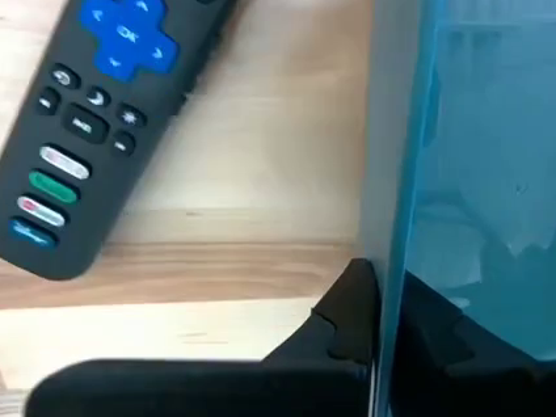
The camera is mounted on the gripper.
| direct distance the spot at pixel [244, 102]–the spot at pixel [182, 97] (mm) | 23 |
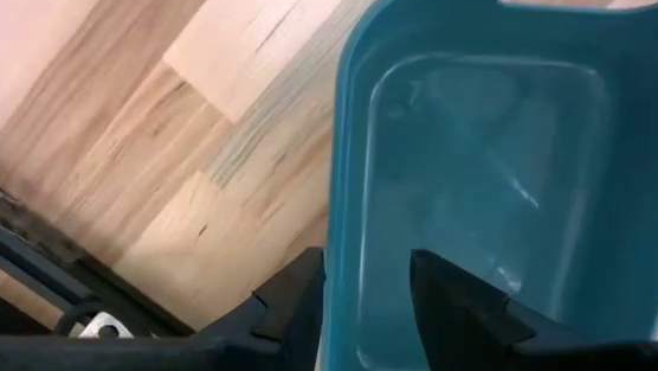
| direct distance the spot at pixel [647, 276]–the spot at pixel [302, 293] (mm) | 176 |
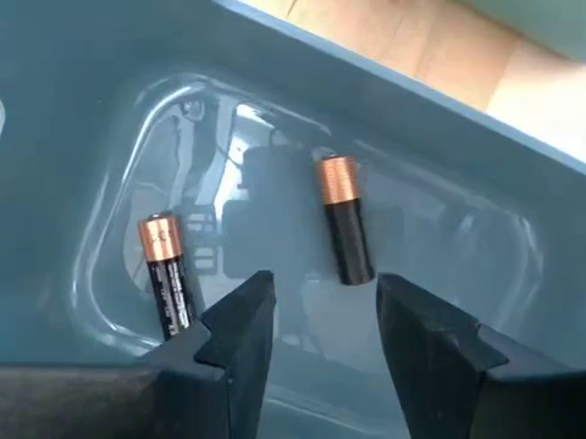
| direct distance the spot at pixel [475, 228]–the spot at pixel [424, 259] (mm) | 24 |
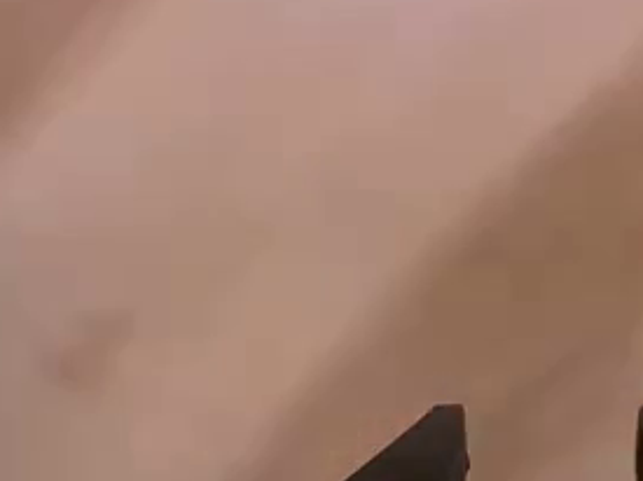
| direct distance the spot at pixel [422, 73]–the spot at pixel [475, 131] (mm) | 18 |
